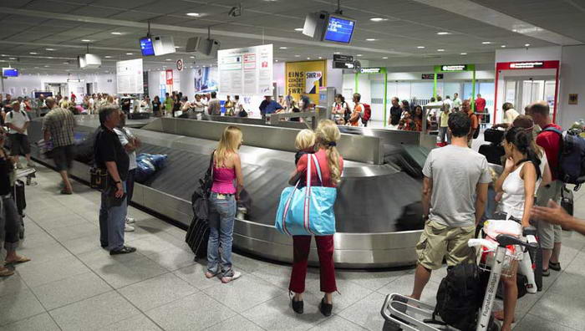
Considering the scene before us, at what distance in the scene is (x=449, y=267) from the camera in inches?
132

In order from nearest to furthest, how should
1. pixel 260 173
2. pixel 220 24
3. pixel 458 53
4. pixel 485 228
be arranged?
pixel 485 228 → pixel 260 173 → pixel 220 24 → pixel 458 53

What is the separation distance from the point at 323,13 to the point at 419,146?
9.89 feet

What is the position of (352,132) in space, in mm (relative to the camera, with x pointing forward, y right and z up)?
(8797, 1202, 664)

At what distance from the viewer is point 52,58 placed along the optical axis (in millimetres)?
23516

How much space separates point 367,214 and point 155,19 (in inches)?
330

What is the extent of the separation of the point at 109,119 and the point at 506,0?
7.33 meters

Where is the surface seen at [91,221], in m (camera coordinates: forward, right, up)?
(6.59, -3.03, -0.84)

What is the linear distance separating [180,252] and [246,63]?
6.55 meters

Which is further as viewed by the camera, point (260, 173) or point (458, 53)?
point (458, 53)

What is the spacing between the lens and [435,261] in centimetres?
339

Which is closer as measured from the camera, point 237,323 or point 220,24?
point 237,323

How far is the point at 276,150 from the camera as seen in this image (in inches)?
278

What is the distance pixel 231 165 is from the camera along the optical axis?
165 inches

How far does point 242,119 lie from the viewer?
10.2 meters

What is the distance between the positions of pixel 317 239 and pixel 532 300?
2.13 meters

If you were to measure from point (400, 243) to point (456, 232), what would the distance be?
1.30m

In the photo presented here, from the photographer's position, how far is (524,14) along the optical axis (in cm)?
974

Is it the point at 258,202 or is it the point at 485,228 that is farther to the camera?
the point at 258,202

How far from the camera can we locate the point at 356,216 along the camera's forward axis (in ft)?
15.9

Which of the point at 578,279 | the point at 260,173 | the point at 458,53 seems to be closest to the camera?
the point at 578,279

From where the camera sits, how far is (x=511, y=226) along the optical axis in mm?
2934

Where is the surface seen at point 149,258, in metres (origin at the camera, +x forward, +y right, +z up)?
(5.08, -1.67, -1.08)
